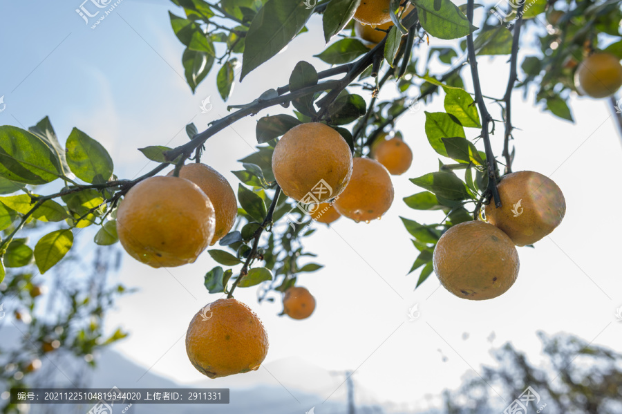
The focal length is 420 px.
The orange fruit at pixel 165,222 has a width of 0.07 m.
